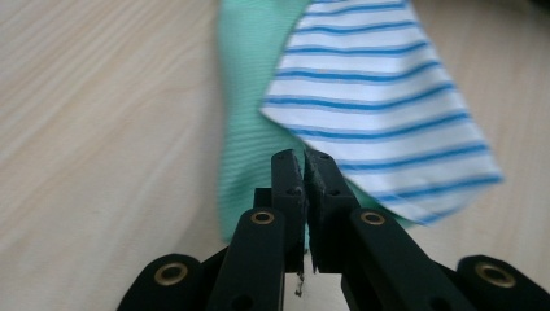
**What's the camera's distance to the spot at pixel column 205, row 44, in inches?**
6.6 in

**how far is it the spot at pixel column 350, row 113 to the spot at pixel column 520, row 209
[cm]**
10.7 cm

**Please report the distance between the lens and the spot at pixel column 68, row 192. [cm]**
12.9 cm

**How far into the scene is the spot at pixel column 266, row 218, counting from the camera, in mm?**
72 mm

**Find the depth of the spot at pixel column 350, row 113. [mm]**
156 mm

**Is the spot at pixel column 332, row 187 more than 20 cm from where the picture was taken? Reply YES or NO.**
NO

